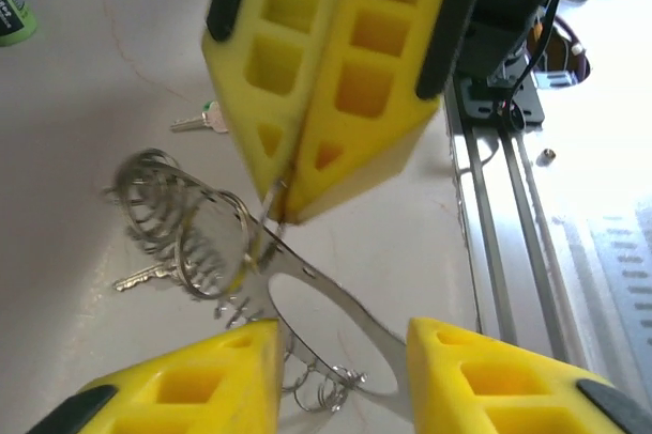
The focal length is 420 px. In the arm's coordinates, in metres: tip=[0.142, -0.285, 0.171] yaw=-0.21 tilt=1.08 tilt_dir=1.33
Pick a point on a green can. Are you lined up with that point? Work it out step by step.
Green can: at (14, 19)
Spot straight below the gripper: (332, 425)
Gap right in the image ≈ -0.278 m
Gap up in the image ≈ 0.305 m
Image right, in the arm's axes = (cos(yaw), sin(yaw)) = (cos(-0.21), sin(-0.21)) = (0.978, -0.208)
Image up, in the arm's axes = (-sin(yaw), cos(yaw)) = (0.208, 0.978)
Move = gap right × image right + gap up × image up = -0.278 × (0.978, -0.208) + 0.305 × (0.208, 0.978) = (-0.208, 0.356) m
Goal = tip + move = (0.142, -0.285) + (-0.208, 0.356) = (-0.066, 0.071) m
Length of the move = √((-0.208)² + 0.356²) = 0.412 m
Lined up (within 0.02 m)? 0.412 ≥ 0.02, so no
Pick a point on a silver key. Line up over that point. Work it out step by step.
Silver key: at (212, 118)
Spot straight below the gripper: (332, 425)
Gap right in the image ≈ -0.095 m
Gap up in the image ≈ 0.212 m
Image right, in the arm's axes = (cos(yaw), sin(yaw)) = (cos(-0.21), sin(-0.21)) = (0.978, -0.208)
Image up, in the arm's axes = (-sin(yaw), cos(yaw)) = (0.208, 0.978)
Move = gap right × image right + gap up × image up = -0.095 × (0.978, -0.208) + 0.212 × (0.208, 0.978) = (-0.049, 0.227) m
Goal = tip + move = (0.142, -0.285) + (-0.049, 0.227) = (0.093, -0.058) m
Length of the move = √((-0.049)² + 0.227²) = 0.232 m
Lined up before moving (within 0.02 m)? 0.232 ≥ 0.02, so no
